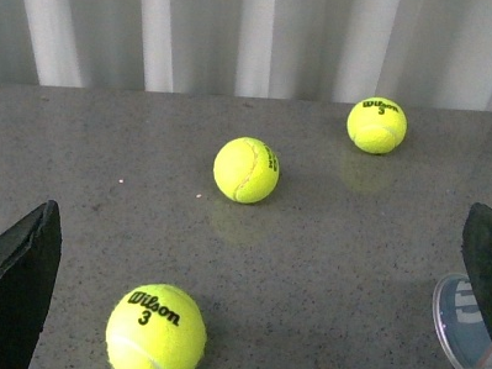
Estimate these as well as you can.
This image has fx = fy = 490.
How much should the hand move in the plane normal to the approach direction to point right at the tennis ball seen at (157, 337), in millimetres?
44 millimetres to the left / 209 millimetres down.
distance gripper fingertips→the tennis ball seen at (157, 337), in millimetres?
248 millimetres.
